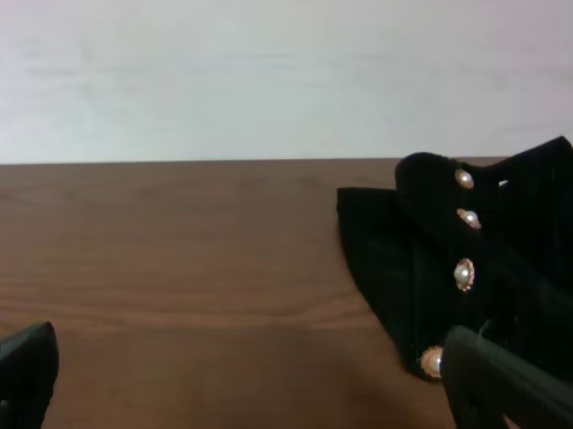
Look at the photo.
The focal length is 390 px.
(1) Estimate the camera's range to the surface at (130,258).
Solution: 391 millimetres
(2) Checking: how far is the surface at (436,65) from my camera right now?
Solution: 571 millimetres
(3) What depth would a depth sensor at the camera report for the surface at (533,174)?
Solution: 413 millimetres
